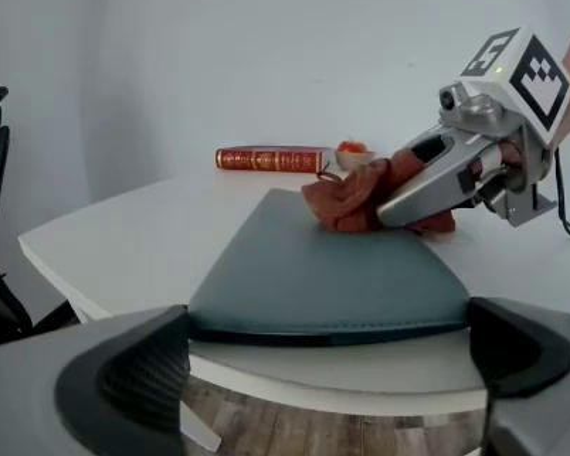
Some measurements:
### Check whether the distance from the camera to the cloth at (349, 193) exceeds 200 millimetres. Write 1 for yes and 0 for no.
0

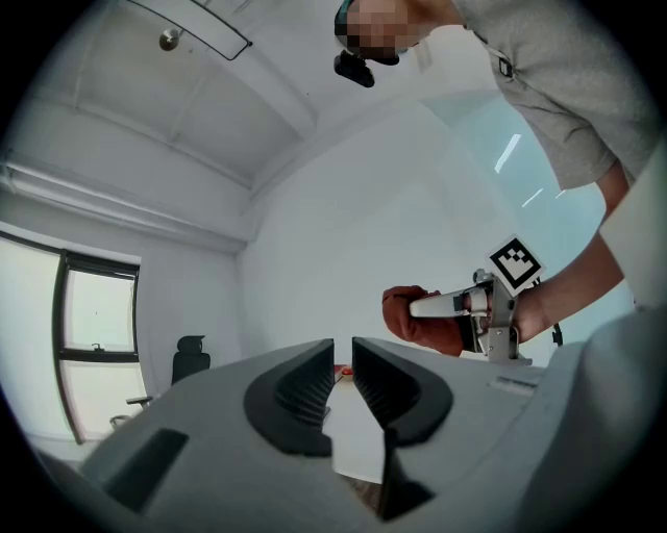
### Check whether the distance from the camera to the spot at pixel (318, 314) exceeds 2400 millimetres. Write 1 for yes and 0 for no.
0

